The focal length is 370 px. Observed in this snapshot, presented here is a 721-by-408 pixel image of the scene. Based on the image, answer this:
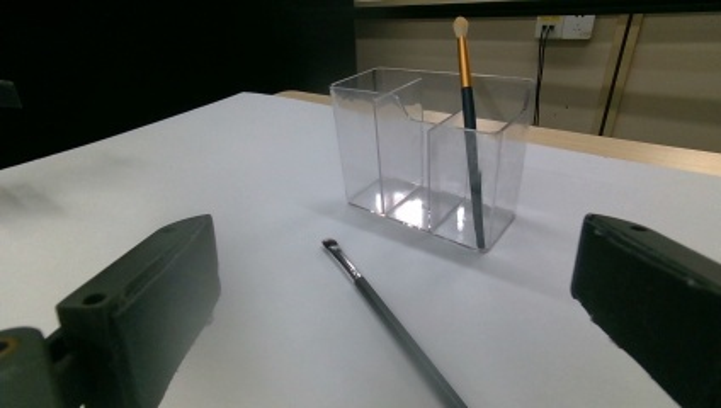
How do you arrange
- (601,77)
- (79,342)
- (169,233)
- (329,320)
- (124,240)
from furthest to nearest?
(601,77)
(124,240)
(329,320)
(169,233)
(79,342)

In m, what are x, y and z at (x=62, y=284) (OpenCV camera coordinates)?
(-0.217, 0.060, 0.268)

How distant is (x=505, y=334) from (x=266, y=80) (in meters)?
1.510

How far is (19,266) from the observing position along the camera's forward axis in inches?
11.53

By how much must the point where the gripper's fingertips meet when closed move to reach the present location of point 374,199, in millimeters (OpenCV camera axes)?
(3, -9, 180)

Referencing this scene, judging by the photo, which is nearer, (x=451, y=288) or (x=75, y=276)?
(x=451, y=288)

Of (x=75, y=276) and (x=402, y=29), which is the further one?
(x=402, y=29)

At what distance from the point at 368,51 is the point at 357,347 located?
176.8 centimetres

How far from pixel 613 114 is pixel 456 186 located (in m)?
1.364

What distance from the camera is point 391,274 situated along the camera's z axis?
239 mm

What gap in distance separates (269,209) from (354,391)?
18.7cm

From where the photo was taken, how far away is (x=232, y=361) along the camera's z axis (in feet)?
0.647

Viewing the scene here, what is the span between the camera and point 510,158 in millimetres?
226

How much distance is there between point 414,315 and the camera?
0.688ft

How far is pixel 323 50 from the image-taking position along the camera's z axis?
4.756 feet

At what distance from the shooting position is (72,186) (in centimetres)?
41.2

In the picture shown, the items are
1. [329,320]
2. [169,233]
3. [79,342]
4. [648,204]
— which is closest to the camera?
[79,342]

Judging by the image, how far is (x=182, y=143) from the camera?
49.3 cm

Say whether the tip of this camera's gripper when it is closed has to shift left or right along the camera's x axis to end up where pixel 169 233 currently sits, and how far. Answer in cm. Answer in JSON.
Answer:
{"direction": "left", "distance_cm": 4.7}

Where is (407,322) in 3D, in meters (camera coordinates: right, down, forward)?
(0.026, 0.066, 0.206)

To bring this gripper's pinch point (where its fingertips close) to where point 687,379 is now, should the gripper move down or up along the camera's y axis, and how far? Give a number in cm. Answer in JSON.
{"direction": "down", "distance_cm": 2.4}

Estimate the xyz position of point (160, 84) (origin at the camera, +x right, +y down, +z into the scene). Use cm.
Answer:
(-63.6, -38.1, 117.3)

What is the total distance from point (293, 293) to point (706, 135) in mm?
1491

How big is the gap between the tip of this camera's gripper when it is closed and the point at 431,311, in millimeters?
117

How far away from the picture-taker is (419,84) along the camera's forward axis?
0.276m

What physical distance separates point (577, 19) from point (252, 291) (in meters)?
1.396
